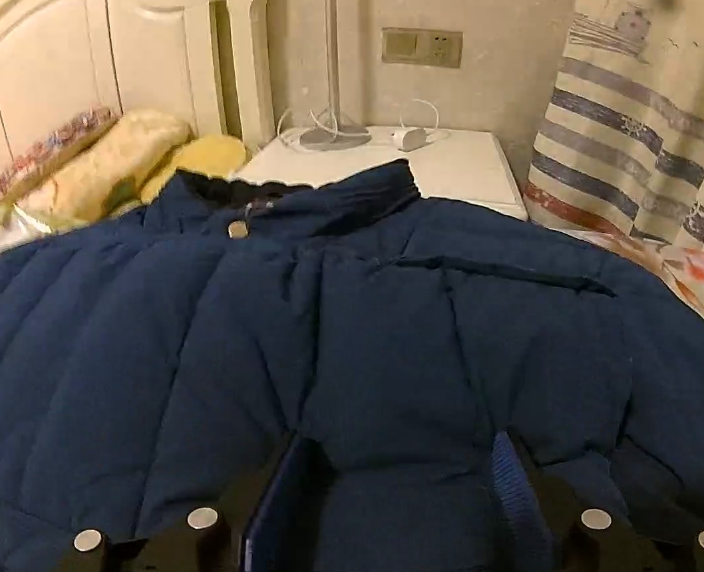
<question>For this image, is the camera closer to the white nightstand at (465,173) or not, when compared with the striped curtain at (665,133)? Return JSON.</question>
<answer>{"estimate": false}</answer>
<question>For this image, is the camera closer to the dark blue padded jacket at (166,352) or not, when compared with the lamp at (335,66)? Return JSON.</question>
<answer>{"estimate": true}</answer>
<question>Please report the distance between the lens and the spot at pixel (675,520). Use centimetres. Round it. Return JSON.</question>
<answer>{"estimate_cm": 8}</answer>
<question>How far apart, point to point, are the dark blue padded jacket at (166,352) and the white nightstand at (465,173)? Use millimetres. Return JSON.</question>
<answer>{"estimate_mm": 663}</answer>
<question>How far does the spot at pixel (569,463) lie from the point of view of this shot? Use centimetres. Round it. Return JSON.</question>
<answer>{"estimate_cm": 10}</answer>
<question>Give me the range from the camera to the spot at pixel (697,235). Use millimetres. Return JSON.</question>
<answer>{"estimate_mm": 259}</answer>
